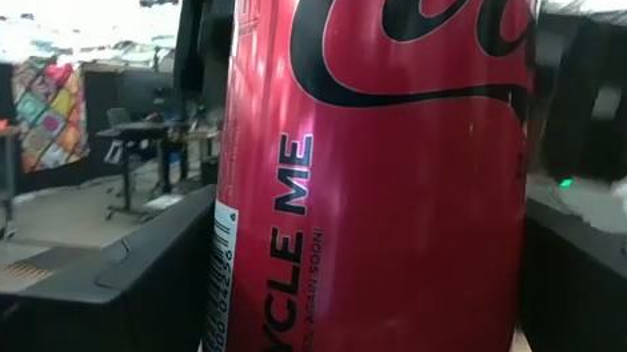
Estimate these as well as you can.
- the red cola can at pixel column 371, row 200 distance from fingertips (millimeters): 40
